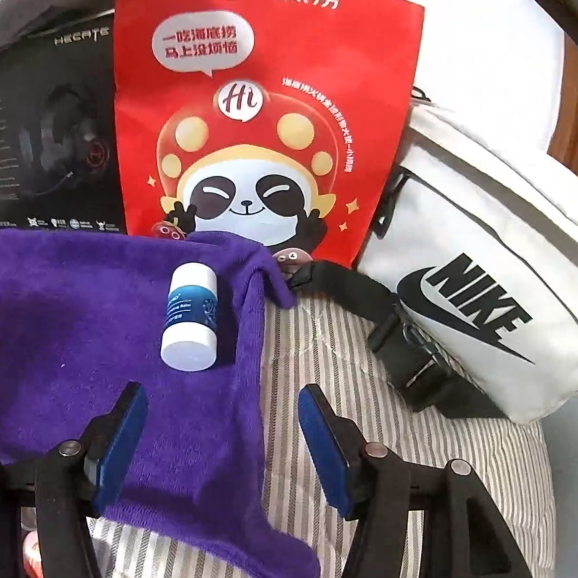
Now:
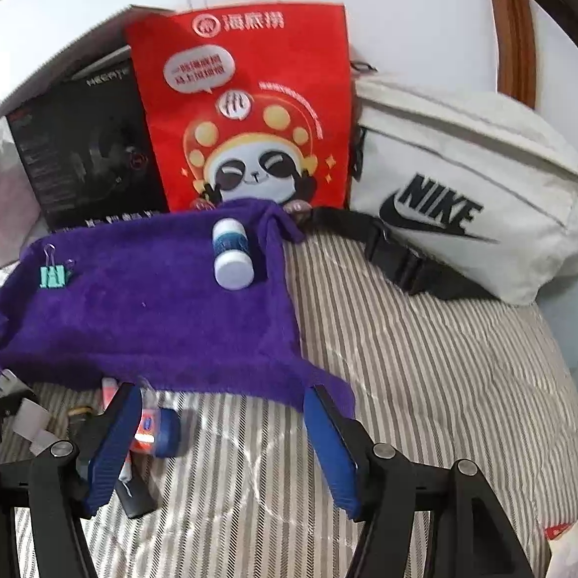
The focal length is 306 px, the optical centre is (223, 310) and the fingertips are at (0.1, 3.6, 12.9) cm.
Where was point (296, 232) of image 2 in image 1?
[286, 294]
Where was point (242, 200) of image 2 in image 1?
[223, 235]
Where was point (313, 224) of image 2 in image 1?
[310, 285]
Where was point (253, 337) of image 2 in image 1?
[200, 456]
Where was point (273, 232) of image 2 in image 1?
[256, 292]
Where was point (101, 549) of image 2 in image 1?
out of view
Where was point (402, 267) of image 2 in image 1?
[415, 372]
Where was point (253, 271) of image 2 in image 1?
[216, 353]
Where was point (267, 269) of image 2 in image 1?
[237, 350]
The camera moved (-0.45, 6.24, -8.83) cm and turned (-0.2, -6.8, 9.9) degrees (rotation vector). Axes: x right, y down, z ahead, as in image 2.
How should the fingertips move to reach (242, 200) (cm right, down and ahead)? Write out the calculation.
In image 1: (223, 235)
Lens distortion: too large to triangulate
Depth by eye ≈ 33.7 cm
Right of the camera ≈ 2.3 cm
Down from the camera ≈ -12.7 cm
Offset = (right, down, depth) - fingertips = (2.3, -12.7, 33.7) - (0.1, 3.6, 12.9) = (2.2, -16.3, 20.8) cm
Between the fingers? no
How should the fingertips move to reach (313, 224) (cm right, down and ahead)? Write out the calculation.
In image 1: (310, 285)
Lens distortion: too large to triangulate
Depth by eye ≈ 33.1 cm
Right of the camera ≈ 10.4 cm
Down from the camera ≈ -9.8 cm
Offset = (right, down, depth) - fingertips = (10.4, -9.8, 33.1) - (0.1, 3.6, 12.9) = (10.3, -13.4, 20.2) cm
Between the fingers? no
